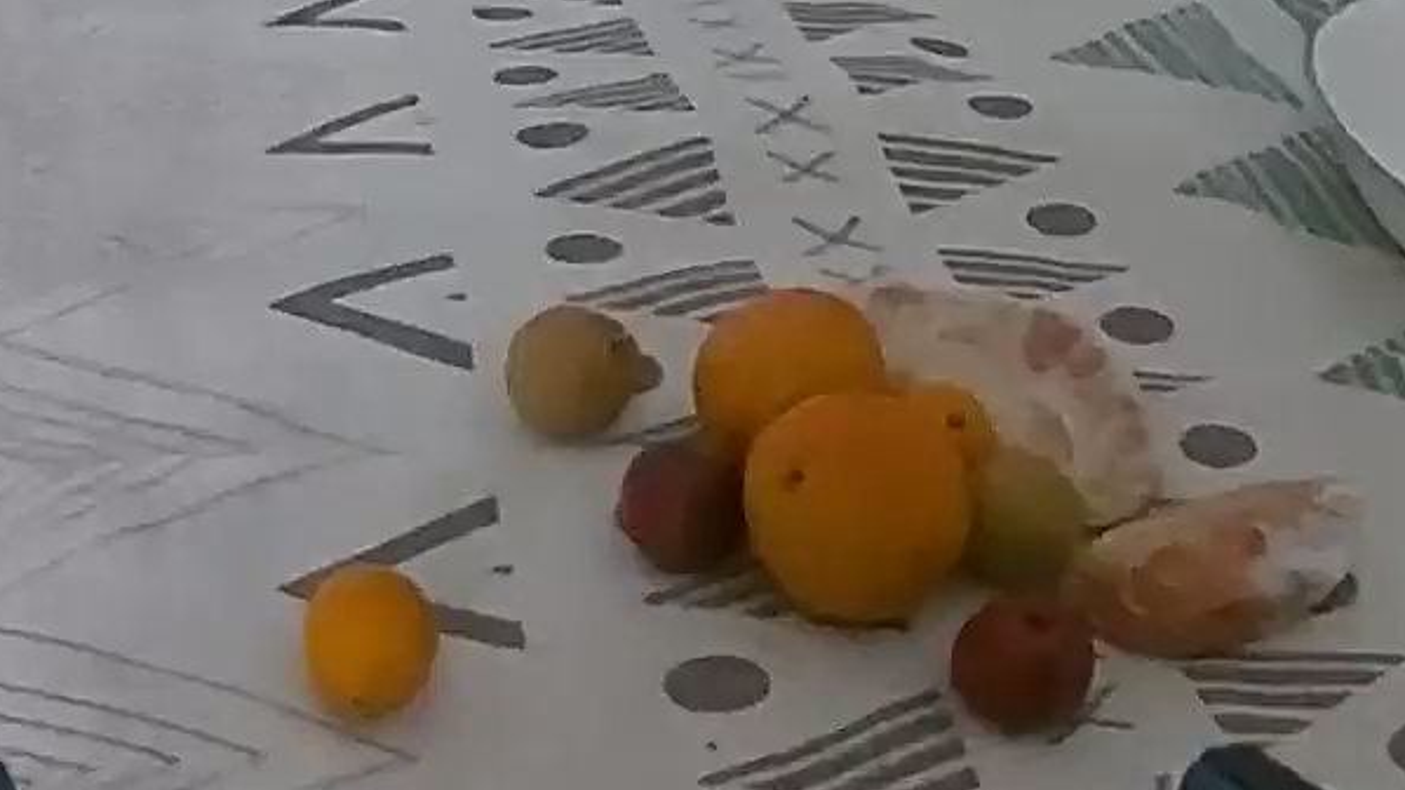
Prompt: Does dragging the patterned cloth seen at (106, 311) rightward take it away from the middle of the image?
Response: No.

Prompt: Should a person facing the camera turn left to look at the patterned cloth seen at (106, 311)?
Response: No.

